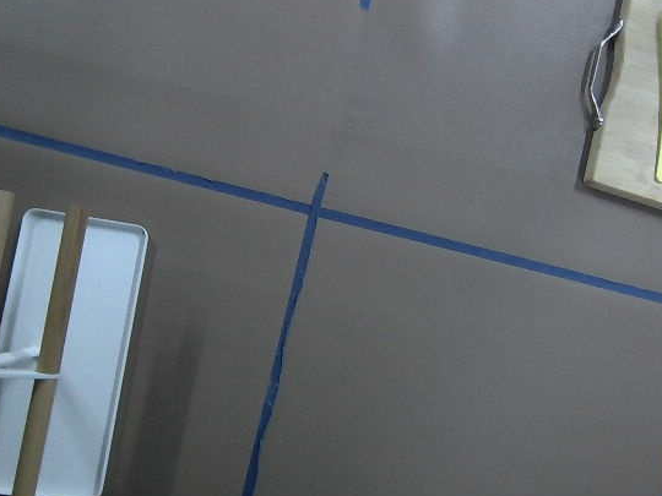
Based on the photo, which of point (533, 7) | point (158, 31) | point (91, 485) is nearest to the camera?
point (91, 485)

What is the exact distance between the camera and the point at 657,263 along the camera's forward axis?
0.570 m

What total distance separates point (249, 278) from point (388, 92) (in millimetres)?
224

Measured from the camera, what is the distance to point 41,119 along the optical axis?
518mm

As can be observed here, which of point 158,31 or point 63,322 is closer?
point 63,322

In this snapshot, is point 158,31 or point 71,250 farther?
point 158,31

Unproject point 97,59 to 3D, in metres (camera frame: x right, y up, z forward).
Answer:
(-0.215, 0.174, 0.529)

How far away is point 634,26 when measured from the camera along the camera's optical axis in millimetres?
575

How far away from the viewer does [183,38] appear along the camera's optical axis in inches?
21.22

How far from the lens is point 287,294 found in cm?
52.7

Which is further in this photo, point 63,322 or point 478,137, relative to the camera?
point 478,137

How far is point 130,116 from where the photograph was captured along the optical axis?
527mm

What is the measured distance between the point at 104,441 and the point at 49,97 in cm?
31.1

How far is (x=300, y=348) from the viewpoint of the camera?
0.523 meters

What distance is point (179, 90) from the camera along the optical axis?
0.534 metres

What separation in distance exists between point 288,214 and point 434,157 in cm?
15.3

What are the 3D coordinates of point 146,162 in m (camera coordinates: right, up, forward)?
(-0.169, 0.078, 0.524)

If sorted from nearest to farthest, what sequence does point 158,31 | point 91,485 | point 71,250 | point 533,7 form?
point 71,250, point 91,485, point 158,31, point 533,7

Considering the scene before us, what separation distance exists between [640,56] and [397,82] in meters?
0.250

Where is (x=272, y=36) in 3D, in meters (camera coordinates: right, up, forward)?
(-0.056, 0.203, 0.549)

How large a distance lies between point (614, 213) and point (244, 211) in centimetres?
36.8

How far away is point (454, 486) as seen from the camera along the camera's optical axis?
526 mm

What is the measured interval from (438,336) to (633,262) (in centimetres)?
21.5
